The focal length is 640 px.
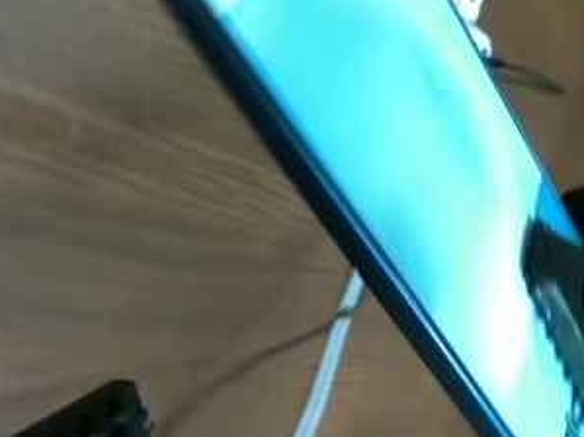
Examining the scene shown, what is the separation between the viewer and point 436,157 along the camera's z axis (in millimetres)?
134

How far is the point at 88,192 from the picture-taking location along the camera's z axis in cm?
41.4

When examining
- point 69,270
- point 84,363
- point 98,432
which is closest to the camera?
point 98,432

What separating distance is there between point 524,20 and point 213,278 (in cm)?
49.8

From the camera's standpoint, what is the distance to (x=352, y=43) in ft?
0.40

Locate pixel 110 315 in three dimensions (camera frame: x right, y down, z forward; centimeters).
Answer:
(-11.7, 6.4, 45.6)

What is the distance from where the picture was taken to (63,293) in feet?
1.40

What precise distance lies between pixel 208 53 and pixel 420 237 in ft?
0.17

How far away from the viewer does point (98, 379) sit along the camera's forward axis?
18.47 inches

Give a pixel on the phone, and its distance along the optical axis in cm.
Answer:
(375, 174), 12.0 cm

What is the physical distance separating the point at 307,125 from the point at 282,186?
0.42m

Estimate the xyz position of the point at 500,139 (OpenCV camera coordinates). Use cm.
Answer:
(5.2, -2.0, 15.3)

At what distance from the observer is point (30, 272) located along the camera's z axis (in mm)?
406

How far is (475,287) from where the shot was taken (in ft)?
0.44

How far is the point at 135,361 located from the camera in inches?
19.11

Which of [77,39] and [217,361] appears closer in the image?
[77,39]

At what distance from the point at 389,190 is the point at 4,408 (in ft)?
1.24

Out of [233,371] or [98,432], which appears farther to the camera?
[233,371]
